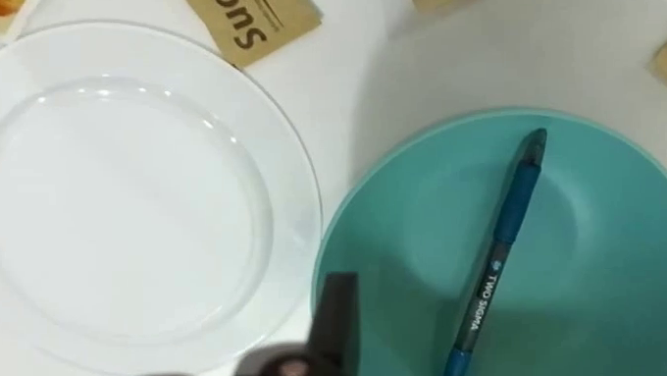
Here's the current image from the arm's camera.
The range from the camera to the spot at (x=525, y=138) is 32.0 centimeters.
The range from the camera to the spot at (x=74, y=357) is 39.2 centimeters.
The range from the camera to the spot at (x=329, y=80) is 33.7 centimeters.
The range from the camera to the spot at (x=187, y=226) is 36.2 centimeters.
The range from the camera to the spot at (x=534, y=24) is 32.3 centimeters.
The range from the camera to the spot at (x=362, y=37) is 33.0 centimeters.
